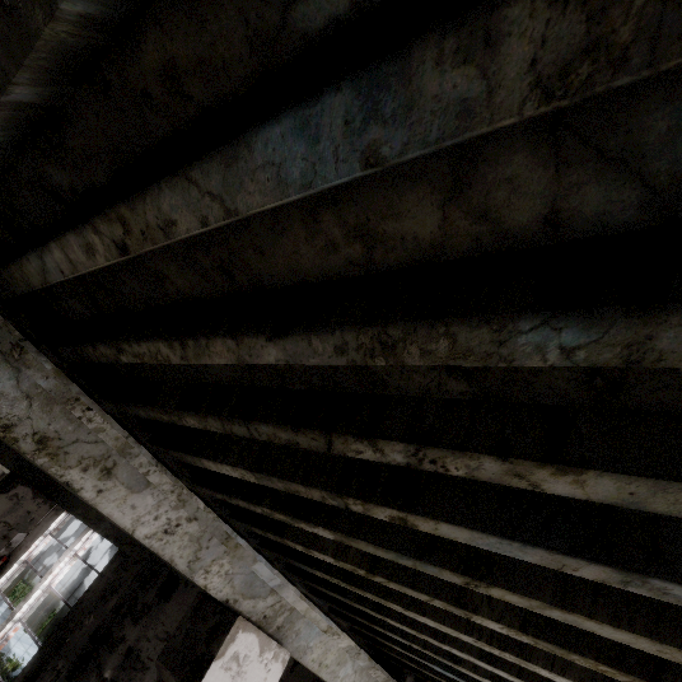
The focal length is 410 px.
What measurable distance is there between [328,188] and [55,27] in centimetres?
70

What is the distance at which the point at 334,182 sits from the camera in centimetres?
85

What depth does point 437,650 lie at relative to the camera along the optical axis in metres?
3.60

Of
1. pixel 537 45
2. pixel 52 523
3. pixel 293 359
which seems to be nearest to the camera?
pixel 537 45

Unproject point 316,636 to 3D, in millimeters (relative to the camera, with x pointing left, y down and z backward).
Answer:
(238, 2835, -3947)

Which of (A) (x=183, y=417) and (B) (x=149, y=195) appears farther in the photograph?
(A) (x=183, y=417)

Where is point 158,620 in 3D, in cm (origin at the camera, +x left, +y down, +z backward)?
(341, 521, -764)

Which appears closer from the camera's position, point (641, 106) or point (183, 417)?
point (641, 106)

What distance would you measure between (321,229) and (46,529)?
1455 cm

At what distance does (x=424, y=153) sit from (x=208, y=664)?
3.71 m

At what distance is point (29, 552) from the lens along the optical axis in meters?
11.3

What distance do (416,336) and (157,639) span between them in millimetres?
8991

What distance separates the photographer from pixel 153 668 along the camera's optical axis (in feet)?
22.8

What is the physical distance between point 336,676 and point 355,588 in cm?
177

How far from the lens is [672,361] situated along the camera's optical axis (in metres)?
0.76

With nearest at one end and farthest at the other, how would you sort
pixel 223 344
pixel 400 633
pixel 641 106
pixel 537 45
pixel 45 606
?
pixel 537 45 < pixel 641 106 < pixel 223 344 < pixel 400 633 < pixel 45 606

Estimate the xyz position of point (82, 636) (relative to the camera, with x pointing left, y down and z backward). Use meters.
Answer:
(4.96, 5.66, -7.82)

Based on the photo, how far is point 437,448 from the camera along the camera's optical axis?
1332 millimetres

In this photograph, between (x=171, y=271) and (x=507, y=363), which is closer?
(x=507, y=363)

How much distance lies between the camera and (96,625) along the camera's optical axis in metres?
7.88

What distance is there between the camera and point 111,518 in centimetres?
261

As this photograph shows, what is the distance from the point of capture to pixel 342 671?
4.29 m

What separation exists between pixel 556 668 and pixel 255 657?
88.5 inches
